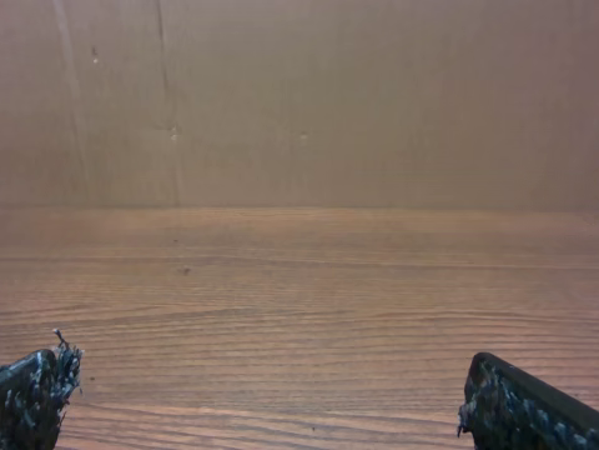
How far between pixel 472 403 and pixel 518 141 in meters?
0.592

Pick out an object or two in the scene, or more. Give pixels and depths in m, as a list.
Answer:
- brown cardboard wall (275,100): 0.570 m

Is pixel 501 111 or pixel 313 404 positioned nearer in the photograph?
pixel 313 404

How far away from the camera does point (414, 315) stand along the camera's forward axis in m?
0.404

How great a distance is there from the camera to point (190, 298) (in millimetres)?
420

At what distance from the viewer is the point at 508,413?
0.269ft

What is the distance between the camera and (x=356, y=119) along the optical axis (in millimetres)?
582

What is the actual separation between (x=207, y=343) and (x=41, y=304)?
0.192 m

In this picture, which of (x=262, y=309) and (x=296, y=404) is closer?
(x=296, y=404)

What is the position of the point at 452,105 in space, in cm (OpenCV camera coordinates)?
(21.1, -16.6, 57.5)

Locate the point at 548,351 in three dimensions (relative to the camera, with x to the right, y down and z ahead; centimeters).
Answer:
(21.4, 11.0, 36.4)

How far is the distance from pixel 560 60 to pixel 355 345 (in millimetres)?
474

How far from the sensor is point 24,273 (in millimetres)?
455

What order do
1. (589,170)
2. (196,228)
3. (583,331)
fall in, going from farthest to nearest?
1. (589,170)
2. (196,228)
3. (583,331)

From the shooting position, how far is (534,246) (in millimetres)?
534

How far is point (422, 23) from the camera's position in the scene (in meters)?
0.531

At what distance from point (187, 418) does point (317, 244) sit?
0.287m

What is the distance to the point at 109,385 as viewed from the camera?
1.028 feet
